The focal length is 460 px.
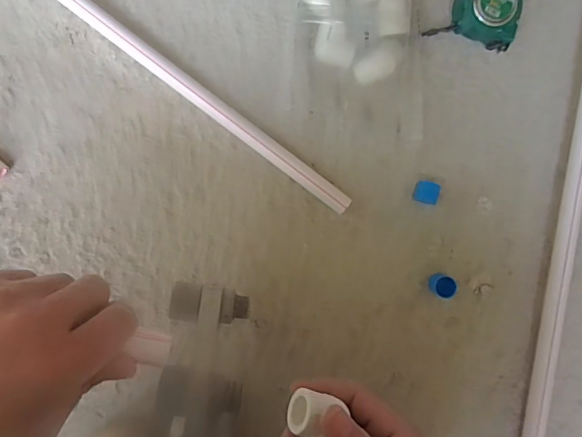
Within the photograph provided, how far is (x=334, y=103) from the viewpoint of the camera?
1.592 feet

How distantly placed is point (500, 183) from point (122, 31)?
17.17 inches

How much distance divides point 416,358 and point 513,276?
134mm

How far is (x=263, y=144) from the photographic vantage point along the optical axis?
485 millimetres

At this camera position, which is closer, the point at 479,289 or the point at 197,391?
the point at 197,391

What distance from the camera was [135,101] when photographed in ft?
1.562

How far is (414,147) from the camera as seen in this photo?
492mm

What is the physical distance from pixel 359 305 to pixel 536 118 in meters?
0.280

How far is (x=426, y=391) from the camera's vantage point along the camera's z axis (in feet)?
1.657

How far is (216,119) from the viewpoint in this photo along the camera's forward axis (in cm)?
48.1

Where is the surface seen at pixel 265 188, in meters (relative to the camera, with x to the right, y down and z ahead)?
(-0.028, -0.033, 0.487)

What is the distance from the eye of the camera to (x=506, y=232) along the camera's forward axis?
1.668 feet

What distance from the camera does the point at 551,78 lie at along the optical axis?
0.511m

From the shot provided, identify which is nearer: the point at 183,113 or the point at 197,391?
the point at 197,391

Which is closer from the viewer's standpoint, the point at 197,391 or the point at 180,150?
the point at 197,391

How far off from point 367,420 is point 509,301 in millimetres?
251

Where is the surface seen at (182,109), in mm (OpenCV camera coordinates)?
(-116, -118, 480)

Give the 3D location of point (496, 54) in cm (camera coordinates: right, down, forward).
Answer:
(22.3, -18.0, 50.0)

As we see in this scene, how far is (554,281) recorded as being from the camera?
48.7 centimetres

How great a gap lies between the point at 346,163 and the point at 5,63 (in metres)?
0.376

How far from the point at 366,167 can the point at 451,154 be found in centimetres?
9.4
